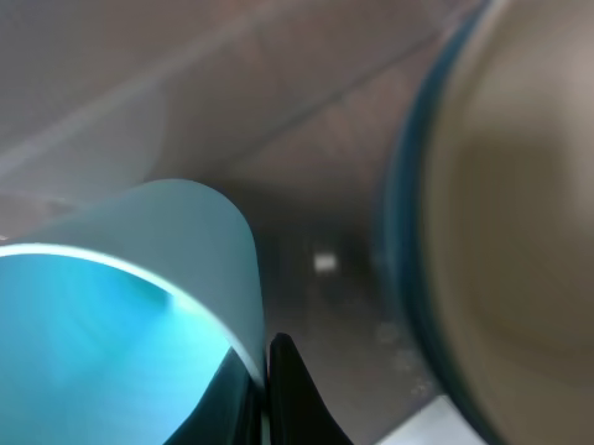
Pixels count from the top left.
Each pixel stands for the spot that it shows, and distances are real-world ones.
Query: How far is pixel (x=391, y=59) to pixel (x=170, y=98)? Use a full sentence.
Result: Pixel (x=170, y=98) lies at a distance from pixel (x=391, y=59) of about 4.3 inches.
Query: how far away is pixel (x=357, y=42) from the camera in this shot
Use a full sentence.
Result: From the viewpoint of this photo, pixel (x=357, y=42) is 7.8 inches away.
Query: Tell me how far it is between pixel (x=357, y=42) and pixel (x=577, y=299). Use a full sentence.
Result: The distance separating pixel (x=357, y=42) and pixel (x=577, y=299) is roughly 6.3 inches.
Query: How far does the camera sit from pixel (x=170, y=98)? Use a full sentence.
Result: From the lens, pixel (x=170, y=98) is about 7.2 inches away.
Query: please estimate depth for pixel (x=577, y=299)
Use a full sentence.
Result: The depth of pixel (x=577, y=299) is 7.9 inches.
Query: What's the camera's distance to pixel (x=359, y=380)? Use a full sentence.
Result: The camera is separated from pixel (x=359, y=380) by 7.3 inches.
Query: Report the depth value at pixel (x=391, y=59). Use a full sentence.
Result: Pixel (x=391, y=59) is at a depth of 7.9 inches.
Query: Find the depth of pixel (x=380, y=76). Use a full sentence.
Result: Seen from the camera, pixel (x=380, y=76) lies at a depth of 7.8 inches.
